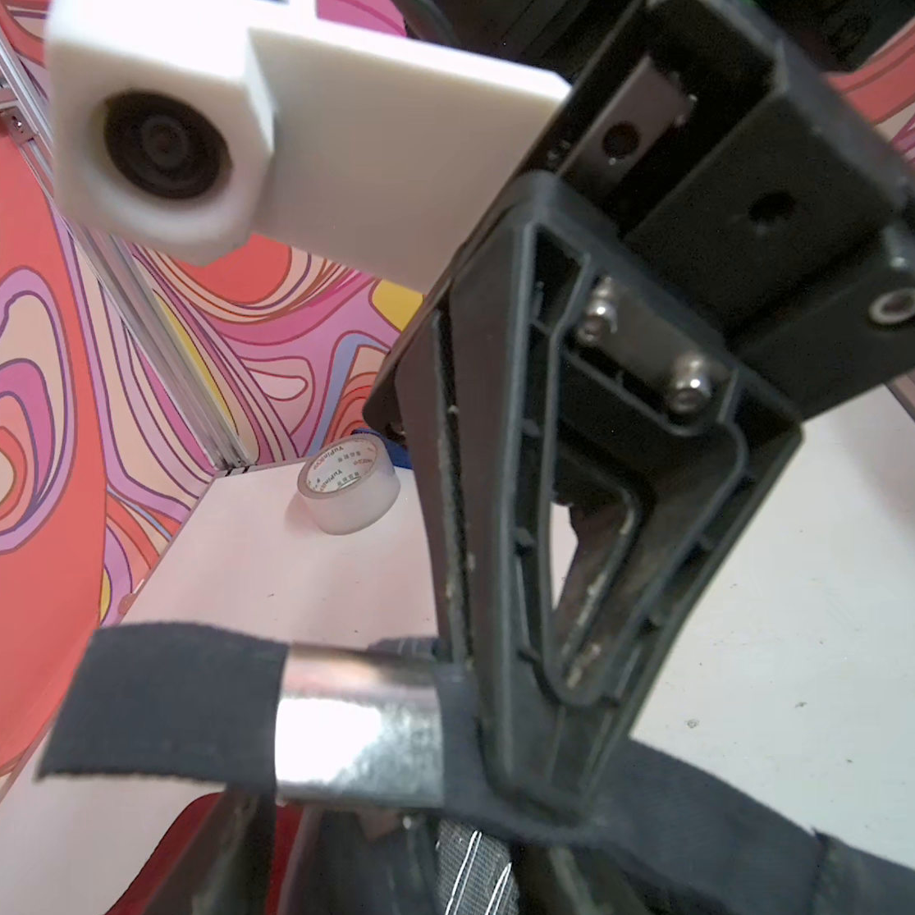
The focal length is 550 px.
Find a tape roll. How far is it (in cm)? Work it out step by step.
Pixel: (345, 479)
Endpoints: (306, 507), (392, 464)
Size in pixels = sqrt((392 - 306)**2 + (507 - 464)**2) = 96 px
Physical size ~ 9.4 cm
Distance from the camera = focal length * physical size / size in pixels = 550 * 9.4 / 96 = 53.9 cm
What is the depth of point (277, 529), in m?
0.601
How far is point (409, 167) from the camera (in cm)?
10.9
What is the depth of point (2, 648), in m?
0.513
